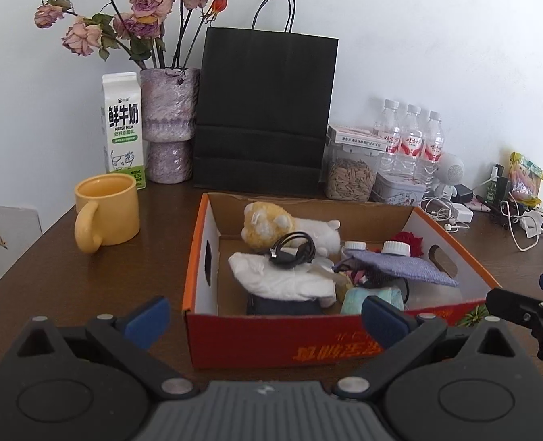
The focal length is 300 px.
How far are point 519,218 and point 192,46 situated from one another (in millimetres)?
928

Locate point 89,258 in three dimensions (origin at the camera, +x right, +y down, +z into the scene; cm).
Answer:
(-24.2, 5.0, 34.6)

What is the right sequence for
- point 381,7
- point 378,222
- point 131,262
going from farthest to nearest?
point 381,7 → point 378,222 → point 131,262

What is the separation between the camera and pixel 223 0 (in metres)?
0.359

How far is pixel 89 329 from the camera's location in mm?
76

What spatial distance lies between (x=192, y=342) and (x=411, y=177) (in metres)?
0.605

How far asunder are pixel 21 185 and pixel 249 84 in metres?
0.762

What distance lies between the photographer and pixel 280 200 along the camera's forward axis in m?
0.411

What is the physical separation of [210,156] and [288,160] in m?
0.154

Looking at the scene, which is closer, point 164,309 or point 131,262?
point 164,309

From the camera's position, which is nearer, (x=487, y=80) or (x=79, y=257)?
(x=79, y=257)

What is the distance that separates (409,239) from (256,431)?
1.366 ft

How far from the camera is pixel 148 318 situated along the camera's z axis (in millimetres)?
107

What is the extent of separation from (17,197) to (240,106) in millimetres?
783

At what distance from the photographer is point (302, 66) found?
1.657ft

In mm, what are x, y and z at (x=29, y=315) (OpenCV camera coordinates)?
(-264, 104, 237)

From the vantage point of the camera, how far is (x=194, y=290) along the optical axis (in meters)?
0.224

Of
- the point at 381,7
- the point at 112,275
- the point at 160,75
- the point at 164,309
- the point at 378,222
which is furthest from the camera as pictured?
the point at 381,7

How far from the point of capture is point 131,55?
1.518ft

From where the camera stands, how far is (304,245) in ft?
1.067

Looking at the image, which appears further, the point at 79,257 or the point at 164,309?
the point at 79,257

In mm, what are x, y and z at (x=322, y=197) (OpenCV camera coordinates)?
(106, -48, 620)

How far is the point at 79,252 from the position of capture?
0.354 m
